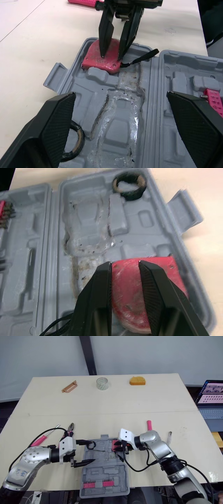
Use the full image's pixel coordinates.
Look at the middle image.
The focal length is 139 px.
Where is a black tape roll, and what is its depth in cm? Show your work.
Pixel: (142, 185)
Edge pixels: (112, 185), (146, 187)
Apparent span = √((146 − 112)² + (187 − 185)²) = 34 px
Actual span ≈ 4.3 cm
Distance = focal length × actual span ÷ apparent span = 139 × 4.3 ÷ 34 = 17.6 cm
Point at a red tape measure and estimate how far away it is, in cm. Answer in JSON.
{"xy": [128, 289], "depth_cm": 9.7}
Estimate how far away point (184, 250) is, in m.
0.123
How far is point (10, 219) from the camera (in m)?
0.177
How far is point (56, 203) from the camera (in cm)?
17.4
